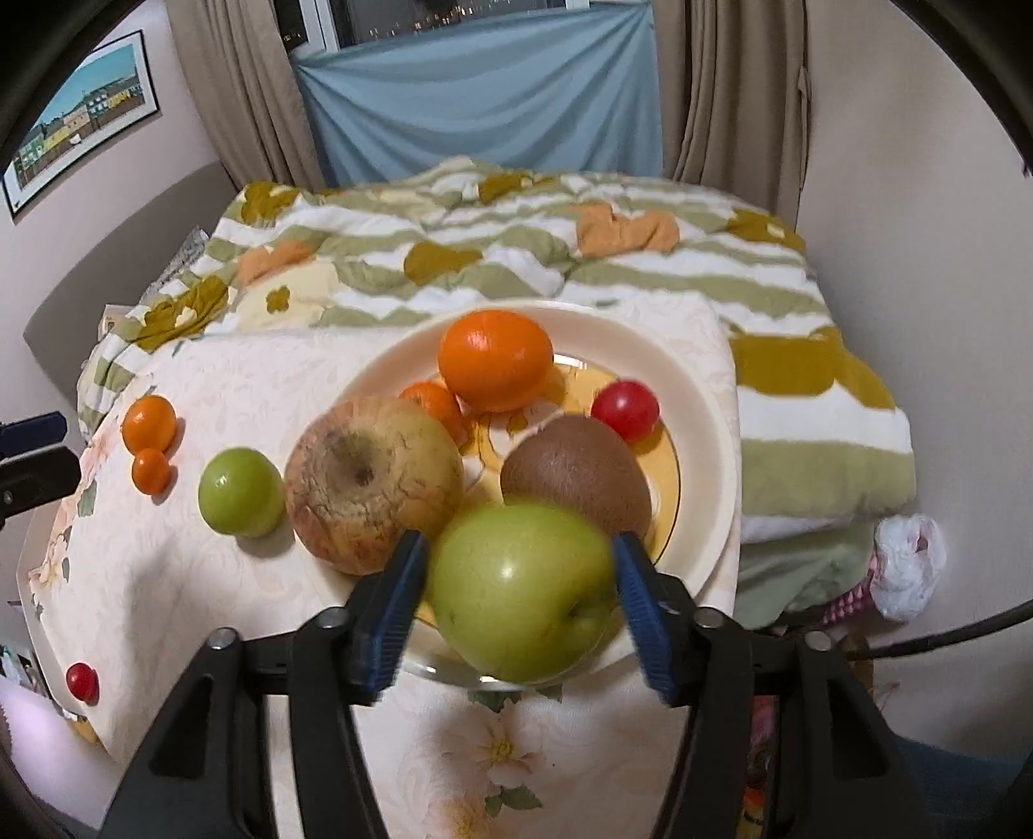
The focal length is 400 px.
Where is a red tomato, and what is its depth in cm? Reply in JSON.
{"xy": [625, 403], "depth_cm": 17.6}
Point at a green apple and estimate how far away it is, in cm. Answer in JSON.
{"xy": [242, 488], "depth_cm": 16.1}
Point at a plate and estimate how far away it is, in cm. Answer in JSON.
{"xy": [686, 461], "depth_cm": 17.3}
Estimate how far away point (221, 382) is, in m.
0.287
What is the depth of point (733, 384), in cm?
20.1
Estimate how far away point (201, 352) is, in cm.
33.0
